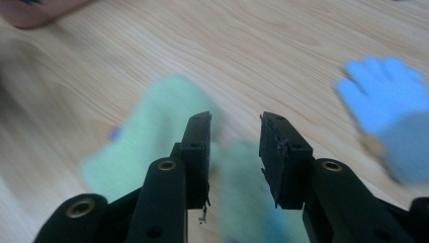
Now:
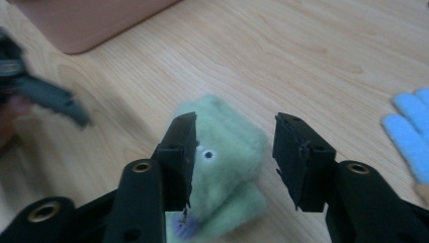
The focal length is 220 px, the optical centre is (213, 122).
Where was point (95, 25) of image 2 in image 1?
out of view
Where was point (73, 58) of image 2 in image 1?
[27, 32]
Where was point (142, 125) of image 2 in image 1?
[110, 97]
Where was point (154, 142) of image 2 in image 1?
[124, 113]
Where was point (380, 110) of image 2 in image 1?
[334, 77]
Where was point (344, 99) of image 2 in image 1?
[303, 68]
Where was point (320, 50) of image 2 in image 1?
[281, 25]
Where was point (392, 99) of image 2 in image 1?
[342, 67]
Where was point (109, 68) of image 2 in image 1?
[71, 43]
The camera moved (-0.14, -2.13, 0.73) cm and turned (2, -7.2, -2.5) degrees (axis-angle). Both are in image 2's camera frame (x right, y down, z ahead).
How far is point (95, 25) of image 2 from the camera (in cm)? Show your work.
Match in image 1: out of view, so can't triangulate
Depth by eye ≈ 24.6 cm
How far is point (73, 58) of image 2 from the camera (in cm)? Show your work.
Match in image 1: (27, 32)
Lens distortion: small
With the camera's turn undone = (27, 32) rotated by (-2, 7.2, 2.5) degrees = (75, 42)
Parallax in y = 42 - 58 = -16 px
Pixels from centre = 42 - 122 = -80 px
Depth = (focal length × move down - pixels from centre × move ahead) / parallax = (220 × (-2.13) - (-80) × 0.73) / (-16) = (-468.6 - (-58.4)) / (-16) = -410.2 / (-16) = 25.6 cm
